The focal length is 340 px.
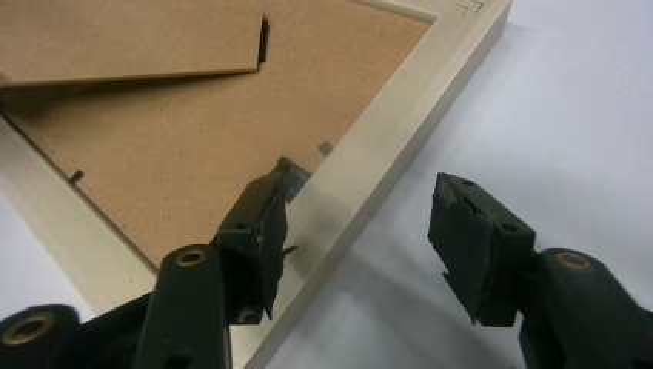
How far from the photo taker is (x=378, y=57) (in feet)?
0.52

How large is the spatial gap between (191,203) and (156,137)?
0.167 feet

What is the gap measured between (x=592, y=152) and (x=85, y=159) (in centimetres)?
22.4

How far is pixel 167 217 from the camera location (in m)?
0.13

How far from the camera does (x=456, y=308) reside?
0.11 meters

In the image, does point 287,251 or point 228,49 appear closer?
point 287,251

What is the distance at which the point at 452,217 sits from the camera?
8.4cm

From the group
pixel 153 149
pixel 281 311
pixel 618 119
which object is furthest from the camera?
pixel 153 149

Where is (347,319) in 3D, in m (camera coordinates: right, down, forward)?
(0.008, 0.048, 0.119)

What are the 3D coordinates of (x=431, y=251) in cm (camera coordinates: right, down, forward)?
(3.9, 2.5, 12.4)

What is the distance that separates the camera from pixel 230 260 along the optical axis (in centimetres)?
7.1

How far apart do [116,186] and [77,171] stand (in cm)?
2.9

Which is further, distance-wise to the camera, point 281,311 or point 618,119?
point 618,119

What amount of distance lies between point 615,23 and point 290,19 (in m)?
0.16

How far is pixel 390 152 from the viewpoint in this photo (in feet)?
0.35

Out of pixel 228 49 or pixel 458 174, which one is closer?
pixel 458 174

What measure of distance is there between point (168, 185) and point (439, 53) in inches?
4.92

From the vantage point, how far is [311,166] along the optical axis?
4.95 inches

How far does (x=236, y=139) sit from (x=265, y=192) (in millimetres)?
71

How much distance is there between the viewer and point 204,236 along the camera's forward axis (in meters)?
0.12

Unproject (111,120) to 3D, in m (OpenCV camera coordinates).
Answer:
(-0.111, -0.033, 0.173)

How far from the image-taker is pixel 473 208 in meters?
0.08

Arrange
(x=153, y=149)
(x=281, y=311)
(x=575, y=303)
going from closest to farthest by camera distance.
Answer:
(x=575, y=303)
(x=281, y=311)
(x=153, y=149)
